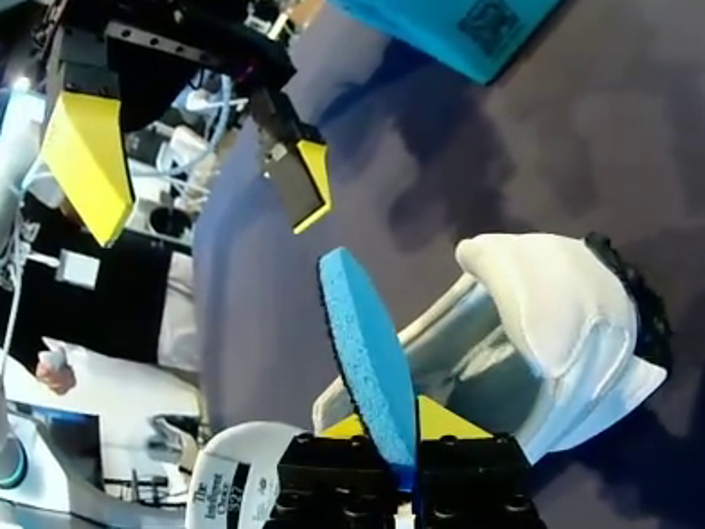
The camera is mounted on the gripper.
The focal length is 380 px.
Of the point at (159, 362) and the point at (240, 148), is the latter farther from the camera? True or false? False.
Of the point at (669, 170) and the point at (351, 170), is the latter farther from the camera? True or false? True.
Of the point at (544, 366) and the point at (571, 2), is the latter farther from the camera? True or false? True.
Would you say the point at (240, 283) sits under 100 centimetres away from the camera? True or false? True.
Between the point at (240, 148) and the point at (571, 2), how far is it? approx 71.4 centimetres
